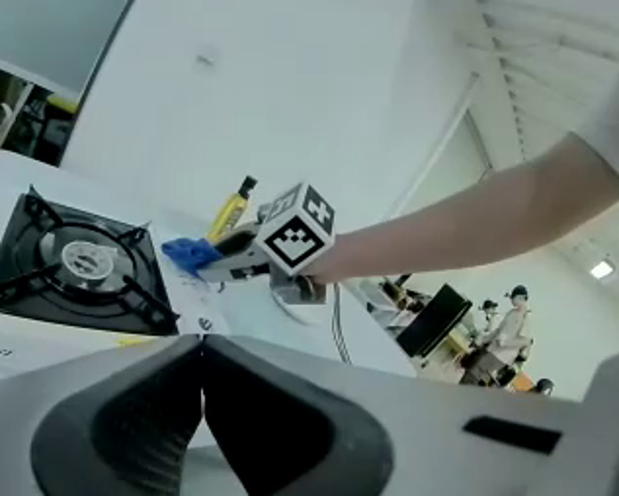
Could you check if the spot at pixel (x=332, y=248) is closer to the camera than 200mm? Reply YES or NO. NO
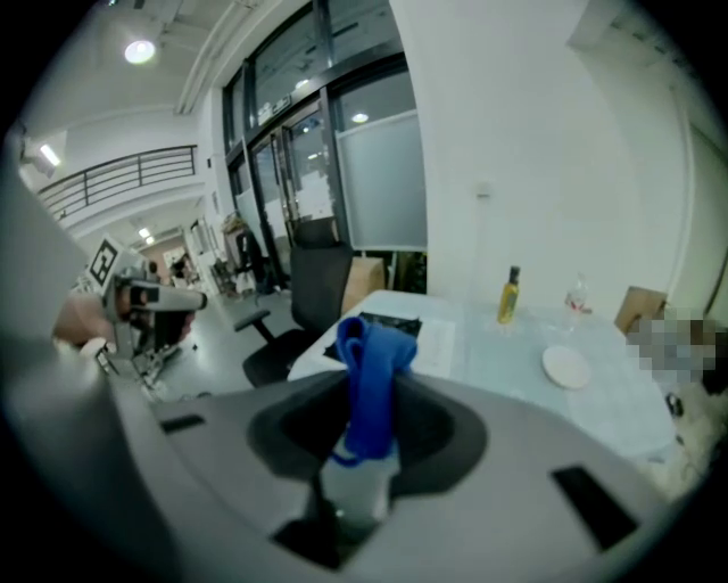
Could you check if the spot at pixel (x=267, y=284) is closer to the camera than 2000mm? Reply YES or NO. NO
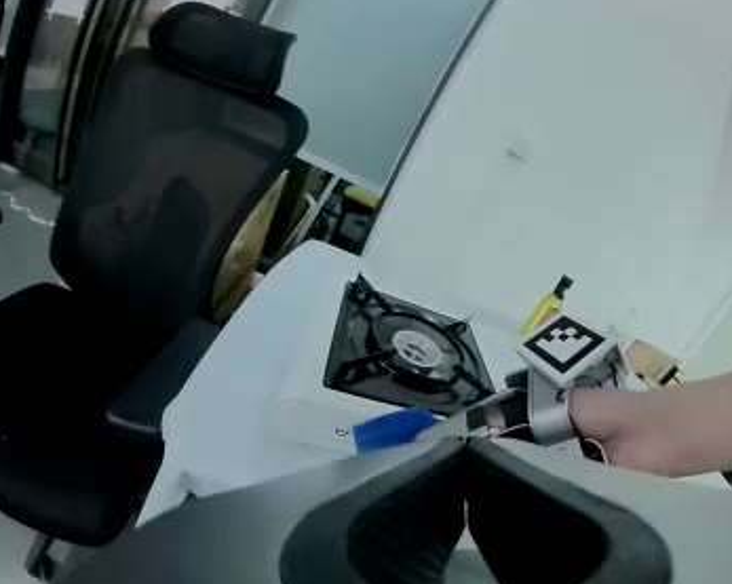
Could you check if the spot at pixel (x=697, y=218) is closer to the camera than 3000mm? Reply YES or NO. YES
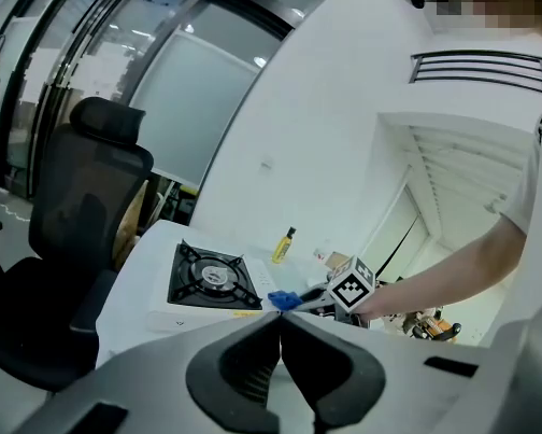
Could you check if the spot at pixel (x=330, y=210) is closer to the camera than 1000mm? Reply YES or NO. NO
